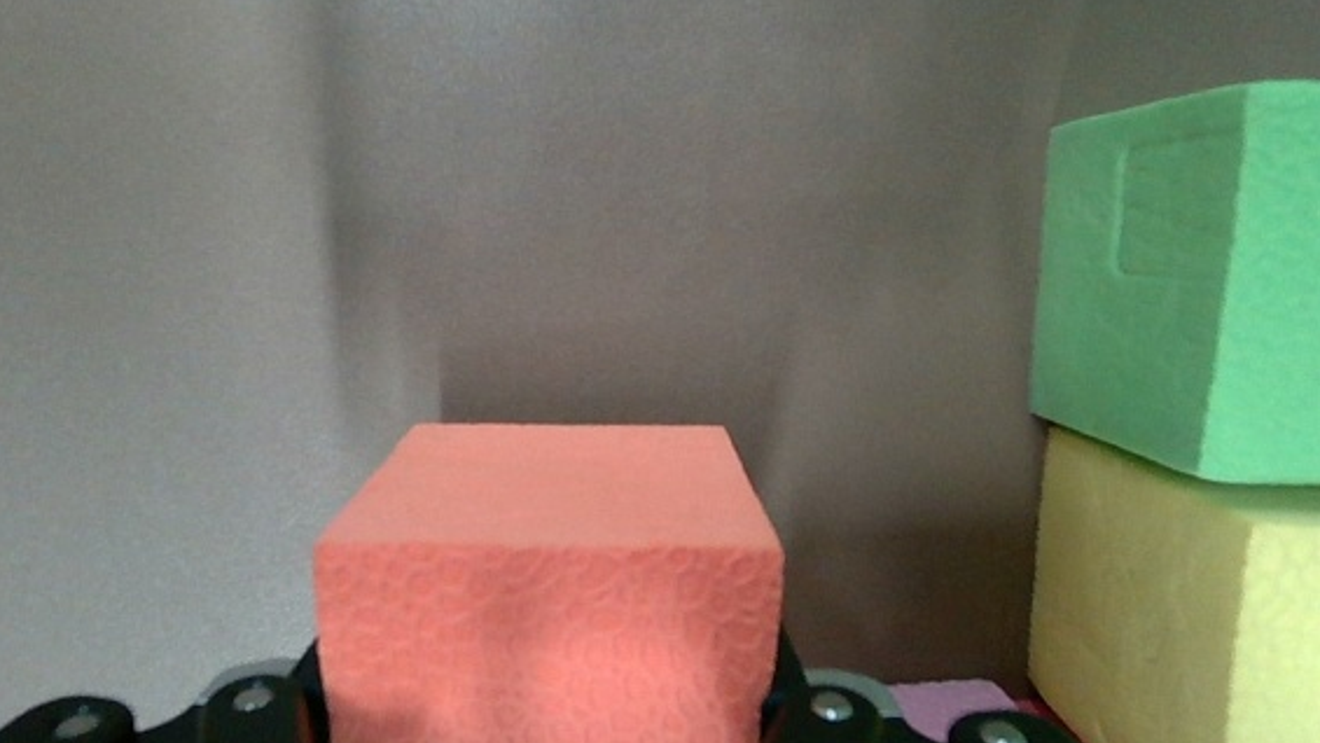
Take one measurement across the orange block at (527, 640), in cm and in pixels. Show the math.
Real size ≈ 5.8 cm
Endpoints: (321, 640), (774, 640)
Size in the image = 774 - 321 = 453 px
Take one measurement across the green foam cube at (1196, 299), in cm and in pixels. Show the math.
Real size ≈ 5.8 cm
Endpoints: (1196, 94), (1196, 475)
Size in the image = 475 - 94 = 381 px
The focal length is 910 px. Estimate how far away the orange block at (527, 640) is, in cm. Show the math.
Depth = focal length × real size / size in the image = 910 × 5.8 / 453 = 11.7 cm
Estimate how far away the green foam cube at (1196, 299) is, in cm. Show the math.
Depth = focal length × real size / size in the image = 910 × 5.8 / 381 = 13.9 cm
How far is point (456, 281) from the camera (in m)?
0.184
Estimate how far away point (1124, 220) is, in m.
0.158
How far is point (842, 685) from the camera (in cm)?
12.2
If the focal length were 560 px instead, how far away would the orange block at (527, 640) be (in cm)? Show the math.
Depth = focal length × real size / size in the image = 560 × 5.8 / 453 = 7.2 cm
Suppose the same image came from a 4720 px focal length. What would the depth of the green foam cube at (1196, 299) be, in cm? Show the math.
Depth = focal length × real size / size in the image = 4720 × 5.8 / 381 = 71.9 cm
